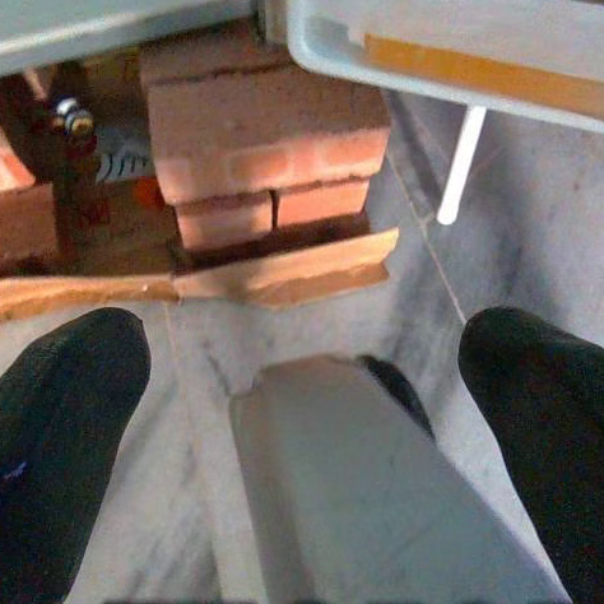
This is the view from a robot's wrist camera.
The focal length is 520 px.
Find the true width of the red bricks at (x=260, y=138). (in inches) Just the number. 4.1
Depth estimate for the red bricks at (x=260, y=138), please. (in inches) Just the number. 17.4
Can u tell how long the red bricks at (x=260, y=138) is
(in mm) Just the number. 204
